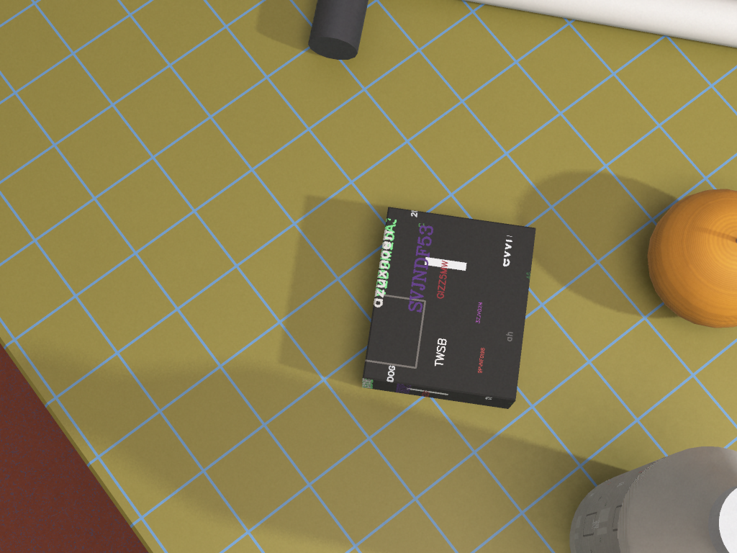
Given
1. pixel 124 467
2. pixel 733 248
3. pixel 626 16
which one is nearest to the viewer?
pixel 733 248

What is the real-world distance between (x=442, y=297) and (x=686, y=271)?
0.12 meters

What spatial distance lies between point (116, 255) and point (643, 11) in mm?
307

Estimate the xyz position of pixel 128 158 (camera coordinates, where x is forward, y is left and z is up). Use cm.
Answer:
(64.0, 12.8, 6.3)

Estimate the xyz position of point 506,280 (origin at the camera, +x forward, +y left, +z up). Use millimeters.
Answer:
(594, -68, -2)

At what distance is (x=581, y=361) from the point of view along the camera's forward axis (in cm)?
61.5

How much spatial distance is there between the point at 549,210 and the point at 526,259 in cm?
5.0

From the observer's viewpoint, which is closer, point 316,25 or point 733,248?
point 733,248

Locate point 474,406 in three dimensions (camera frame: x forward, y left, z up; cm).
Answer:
(60.9, -5.4, -6.6)

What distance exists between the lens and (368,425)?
0.61 m

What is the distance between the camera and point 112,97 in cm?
64.9

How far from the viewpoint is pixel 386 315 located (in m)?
0.59

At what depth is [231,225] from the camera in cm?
63.2

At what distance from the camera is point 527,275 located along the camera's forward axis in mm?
595

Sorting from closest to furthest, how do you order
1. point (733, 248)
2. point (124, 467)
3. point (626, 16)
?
point (733, 248), point (124, 467), point (626, 16)

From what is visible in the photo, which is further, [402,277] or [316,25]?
[316,25]

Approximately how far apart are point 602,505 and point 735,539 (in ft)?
0.41

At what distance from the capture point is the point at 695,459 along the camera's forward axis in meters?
0.46

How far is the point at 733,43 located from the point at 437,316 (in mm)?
223

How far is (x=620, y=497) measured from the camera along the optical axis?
19.42 inches

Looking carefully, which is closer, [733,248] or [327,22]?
[733,248]

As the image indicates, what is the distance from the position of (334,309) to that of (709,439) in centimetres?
20.1

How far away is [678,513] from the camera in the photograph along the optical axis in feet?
1.45
